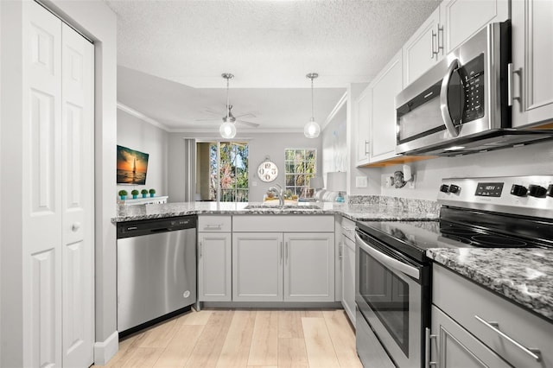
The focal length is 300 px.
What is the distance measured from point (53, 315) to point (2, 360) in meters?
0.25

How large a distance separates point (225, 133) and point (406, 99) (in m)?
2.49

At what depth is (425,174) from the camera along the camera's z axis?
8.00 feet

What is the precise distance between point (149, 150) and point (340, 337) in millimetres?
5813

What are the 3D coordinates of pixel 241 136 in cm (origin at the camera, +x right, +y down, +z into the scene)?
(-90, -124, 784)

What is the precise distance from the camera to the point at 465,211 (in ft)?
5.48

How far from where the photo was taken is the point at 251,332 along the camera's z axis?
2301 millimetres

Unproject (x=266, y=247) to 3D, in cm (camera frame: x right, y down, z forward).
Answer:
(-9, 57, 270)

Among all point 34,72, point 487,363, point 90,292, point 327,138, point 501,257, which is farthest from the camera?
point 327,138

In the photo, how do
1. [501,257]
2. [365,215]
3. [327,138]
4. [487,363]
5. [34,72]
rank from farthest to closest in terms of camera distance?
[327,138], [365,215], [34,72], [501,257], [487,363]

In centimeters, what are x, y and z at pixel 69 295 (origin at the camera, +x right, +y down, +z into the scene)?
(-114, 61, 167)

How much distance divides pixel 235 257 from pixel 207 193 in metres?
5.56

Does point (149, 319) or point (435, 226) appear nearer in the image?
point (435, 226)

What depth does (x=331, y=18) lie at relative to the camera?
2.29m

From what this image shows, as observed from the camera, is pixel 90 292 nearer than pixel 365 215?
Yes

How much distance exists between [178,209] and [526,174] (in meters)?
2.42

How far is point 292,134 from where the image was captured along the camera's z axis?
7.91 m

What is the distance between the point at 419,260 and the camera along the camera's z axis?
1.09 metres

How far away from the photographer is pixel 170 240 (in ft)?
8.02

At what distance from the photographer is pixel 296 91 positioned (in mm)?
4578

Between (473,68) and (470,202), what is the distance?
720 mm

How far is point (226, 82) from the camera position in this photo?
3.76m

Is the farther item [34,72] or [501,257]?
[34,72]
